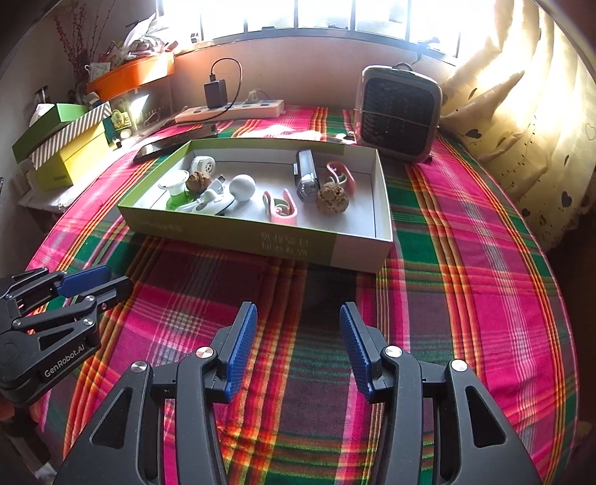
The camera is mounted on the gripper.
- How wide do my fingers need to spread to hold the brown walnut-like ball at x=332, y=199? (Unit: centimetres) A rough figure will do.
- 3 centimetres.
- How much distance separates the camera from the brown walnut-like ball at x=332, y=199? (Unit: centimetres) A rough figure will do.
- 19 centimetres.
